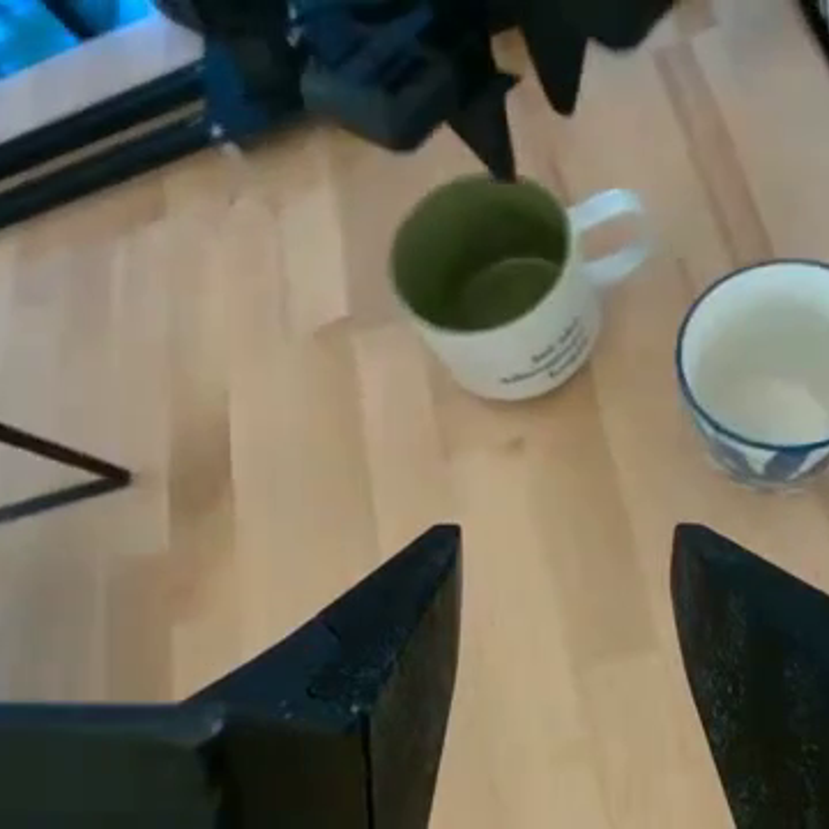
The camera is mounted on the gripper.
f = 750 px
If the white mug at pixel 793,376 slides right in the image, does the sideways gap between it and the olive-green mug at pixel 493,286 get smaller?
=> No
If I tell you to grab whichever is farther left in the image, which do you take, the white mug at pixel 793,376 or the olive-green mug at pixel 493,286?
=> The olive-green mug
